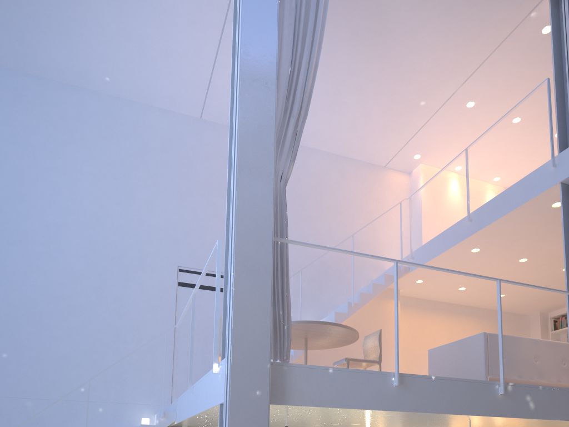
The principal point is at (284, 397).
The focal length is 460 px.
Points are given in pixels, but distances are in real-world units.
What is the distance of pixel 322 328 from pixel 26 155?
8.35 ft

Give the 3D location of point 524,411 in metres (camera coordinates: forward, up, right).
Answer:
(2.15, -0.06, 1.13)

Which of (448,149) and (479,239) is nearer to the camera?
(479,239)

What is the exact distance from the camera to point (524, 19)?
9.27 feet

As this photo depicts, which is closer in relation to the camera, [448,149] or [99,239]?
[99,239]

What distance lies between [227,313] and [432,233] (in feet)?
10.4

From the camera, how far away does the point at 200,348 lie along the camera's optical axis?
11.5 ft

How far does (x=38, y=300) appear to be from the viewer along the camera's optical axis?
3157 mm

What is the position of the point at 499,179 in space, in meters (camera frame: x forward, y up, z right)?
(4.47, 2.12, 2.10)

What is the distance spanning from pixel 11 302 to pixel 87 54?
1774 mm

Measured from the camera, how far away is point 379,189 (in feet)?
13.9

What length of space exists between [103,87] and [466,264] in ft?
10.1

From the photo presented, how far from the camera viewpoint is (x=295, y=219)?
154 inches

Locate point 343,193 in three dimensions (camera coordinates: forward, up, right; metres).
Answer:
(4.11, 1.83, 0.53)

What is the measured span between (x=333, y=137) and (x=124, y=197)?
6.04ft

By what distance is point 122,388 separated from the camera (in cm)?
328

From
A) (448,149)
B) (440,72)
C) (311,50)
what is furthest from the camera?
(448,149)

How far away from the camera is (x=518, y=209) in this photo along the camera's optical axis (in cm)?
281

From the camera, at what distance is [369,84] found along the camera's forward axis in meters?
3.35

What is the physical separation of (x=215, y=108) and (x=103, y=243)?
142 centimetres

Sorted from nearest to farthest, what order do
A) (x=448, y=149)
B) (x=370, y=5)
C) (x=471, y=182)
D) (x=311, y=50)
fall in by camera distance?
(x=311, y=50) → (x=370, y=5) → (x=448, y=149) → (x=471, y=182)

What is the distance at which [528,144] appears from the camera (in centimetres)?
396

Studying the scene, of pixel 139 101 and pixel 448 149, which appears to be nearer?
pixel 139 101
